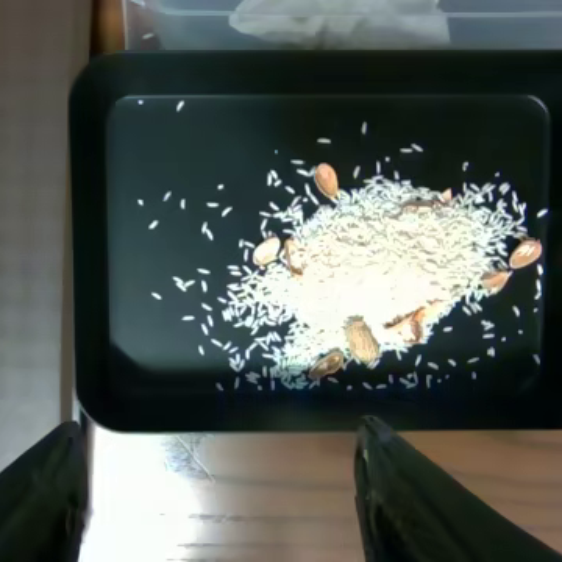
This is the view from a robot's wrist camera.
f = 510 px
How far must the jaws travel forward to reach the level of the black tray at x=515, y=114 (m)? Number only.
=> 0.223
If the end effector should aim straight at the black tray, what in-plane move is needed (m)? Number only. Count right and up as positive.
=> 0.169, 0.038
